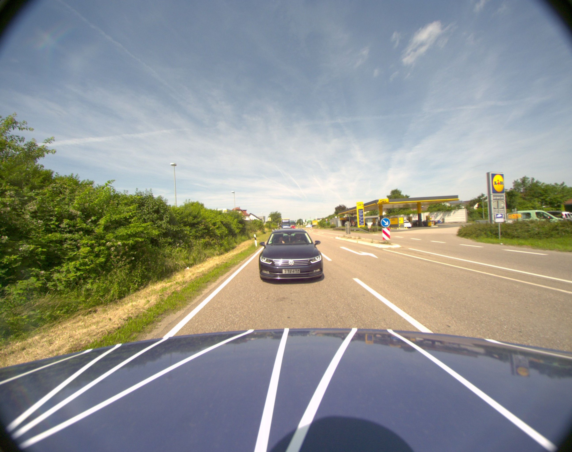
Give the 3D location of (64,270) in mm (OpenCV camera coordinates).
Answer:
(-5951, 1131, 5381)

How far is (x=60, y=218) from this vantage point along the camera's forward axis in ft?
19.8

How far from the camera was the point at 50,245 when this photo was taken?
5374mm

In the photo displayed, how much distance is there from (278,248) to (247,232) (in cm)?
2422

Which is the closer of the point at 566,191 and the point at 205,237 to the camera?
the point at 205,237

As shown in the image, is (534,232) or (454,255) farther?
(534,232)

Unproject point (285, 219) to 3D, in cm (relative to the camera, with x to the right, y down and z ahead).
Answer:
(-52, -295, 6390)

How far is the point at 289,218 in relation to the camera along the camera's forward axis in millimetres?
64463

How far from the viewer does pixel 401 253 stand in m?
10.8

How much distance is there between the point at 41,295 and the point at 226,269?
474cm

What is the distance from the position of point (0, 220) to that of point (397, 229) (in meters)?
42.6

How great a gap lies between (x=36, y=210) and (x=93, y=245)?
1744 millimetres

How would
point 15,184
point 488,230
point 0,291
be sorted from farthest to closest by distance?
1. point 488,230
2. point 15,184
3. point 0,291

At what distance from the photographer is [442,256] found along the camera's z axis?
9.50 m

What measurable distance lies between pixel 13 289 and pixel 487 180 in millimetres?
30275

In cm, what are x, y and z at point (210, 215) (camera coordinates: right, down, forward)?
(-638, -102, 1677)

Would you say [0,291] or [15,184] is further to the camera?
[15,184]

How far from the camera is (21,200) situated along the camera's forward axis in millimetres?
5421

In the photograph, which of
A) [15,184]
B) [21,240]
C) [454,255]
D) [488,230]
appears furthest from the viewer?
[488,230]

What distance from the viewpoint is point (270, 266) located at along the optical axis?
526cm

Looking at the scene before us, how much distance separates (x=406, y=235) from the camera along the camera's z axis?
24082 millimetres

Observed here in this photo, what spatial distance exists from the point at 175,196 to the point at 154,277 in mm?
17222

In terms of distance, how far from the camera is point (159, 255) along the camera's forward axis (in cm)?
981
